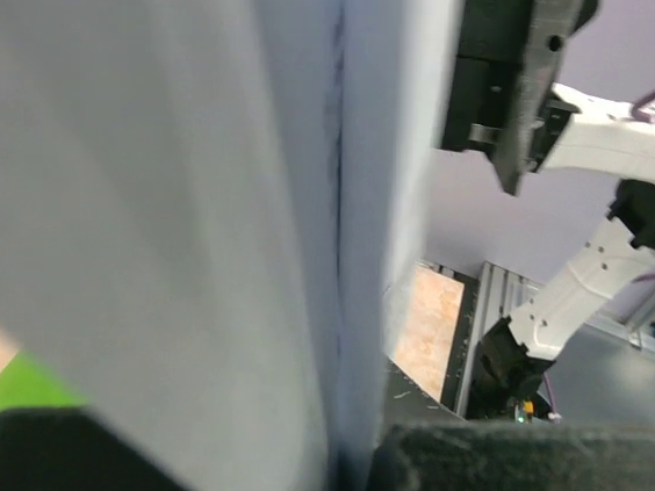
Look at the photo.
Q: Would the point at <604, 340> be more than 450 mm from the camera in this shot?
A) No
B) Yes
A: B
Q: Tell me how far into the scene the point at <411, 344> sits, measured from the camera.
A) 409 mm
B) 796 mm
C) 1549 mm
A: B
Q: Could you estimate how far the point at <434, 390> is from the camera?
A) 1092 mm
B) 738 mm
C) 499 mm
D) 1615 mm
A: B
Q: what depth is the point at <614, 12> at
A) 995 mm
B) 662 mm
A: B
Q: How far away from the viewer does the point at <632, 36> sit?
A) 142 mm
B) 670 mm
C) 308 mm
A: B
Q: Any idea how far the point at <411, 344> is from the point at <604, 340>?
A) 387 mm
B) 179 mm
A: A
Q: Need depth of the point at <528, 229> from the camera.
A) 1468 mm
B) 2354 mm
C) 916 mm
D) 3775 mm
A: C
